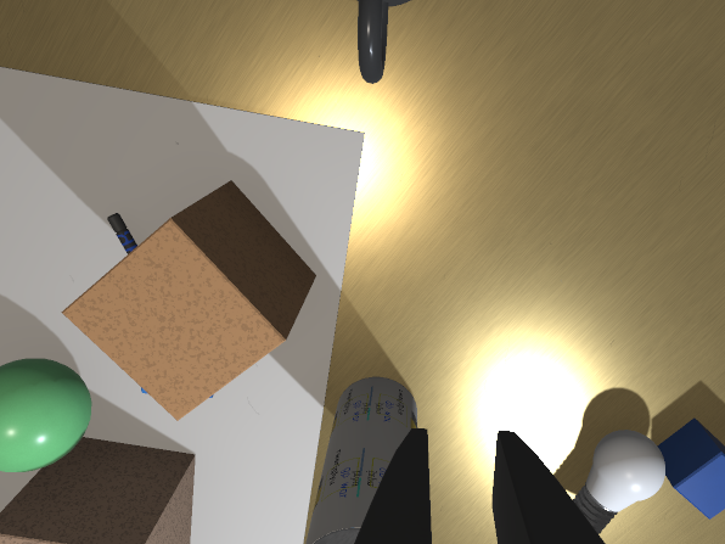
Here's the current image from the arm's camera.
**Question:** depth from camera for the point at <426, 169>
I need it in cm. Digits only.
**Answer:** 31.7

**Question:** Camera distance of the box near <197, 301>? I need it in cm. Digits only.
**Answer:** 25.8

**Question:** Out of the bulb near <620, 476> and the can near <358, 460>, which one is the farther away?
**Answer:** bulb

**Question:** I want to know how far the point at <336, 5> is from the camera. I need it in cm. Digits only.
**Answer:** 29.1

